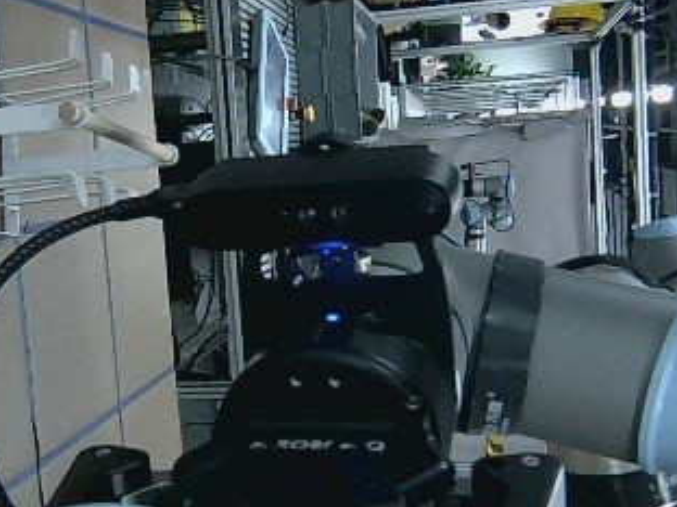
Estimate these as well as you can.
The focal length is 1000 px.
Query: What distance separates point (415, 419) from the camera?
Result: 290 mm
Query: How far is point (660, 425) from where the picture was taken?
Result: 402 mm
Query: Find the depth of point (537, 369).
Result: 407 mm
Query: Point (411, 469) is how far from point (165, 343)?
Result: 1182 mm
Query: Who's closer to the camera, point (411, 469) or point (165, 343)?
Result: point (411, 469)
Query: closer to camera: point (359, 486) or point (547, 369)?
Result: point (359, 486)
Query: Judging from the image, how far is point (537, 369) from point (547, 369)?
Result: 4 mm
